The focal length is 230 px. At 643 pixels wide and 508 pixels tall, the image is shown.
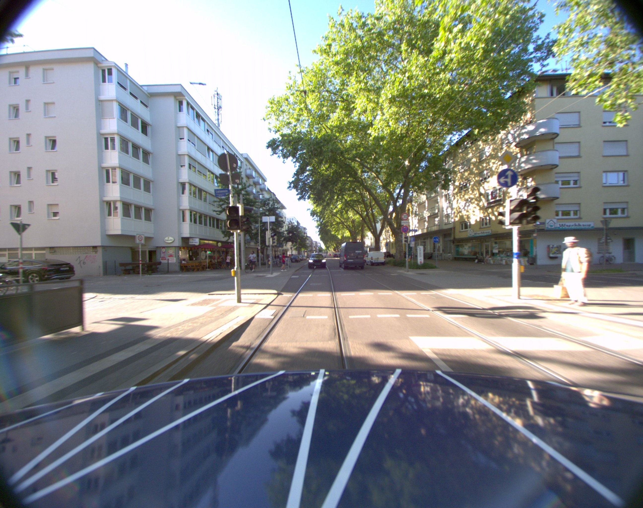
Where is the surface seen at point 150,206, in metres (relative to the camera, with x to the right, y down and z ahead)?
(-16.11, -4.66, 21.18)

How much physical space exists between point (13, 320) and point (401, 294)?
952 centimetres

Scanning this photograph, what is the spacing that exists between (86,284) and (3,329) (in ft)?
50.7

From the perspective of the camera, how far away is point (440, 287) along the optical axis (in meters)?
10.4

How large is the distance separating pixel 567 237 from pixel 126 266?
126ft

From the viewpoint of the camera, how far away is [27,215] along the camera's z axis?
706 inches

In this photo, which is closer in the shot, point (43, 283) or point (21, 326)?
point (21, 326)

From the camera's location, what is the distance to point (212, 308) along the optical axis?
279 inches

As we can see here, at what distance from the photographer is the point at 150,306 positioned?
7.61m

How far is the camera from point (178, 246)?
2193 cm

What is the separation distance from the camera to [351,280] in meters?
13.6

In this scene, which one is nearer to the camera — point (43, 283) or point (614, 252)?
point (43, 283)

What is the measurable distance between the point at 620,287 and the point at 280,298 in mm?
13845

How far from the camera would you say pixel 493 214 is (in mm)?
25307

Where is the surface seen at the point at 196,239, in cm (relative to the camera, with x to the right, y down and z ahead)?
(-1273, -169, 2275)

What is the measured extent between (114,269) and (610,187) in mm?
43736

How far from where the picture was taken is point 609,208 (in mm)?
22396

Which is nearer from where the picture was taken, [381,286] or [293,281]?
[381,286]

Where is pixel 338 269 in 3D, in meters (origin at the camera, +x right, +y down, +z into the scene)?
(1.65, 1.33, 23.94)

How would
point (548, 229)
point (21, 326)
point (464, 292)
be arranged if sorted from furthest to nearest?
point (548, 229) → point (464, 292) → point (21, 326)

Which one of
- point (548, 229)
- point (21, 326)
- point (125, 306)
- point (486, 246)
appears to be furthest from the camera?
point (486, 246)

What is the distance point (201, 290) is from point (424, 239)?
46.4 metres

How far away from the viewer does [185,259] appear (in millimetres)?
23090
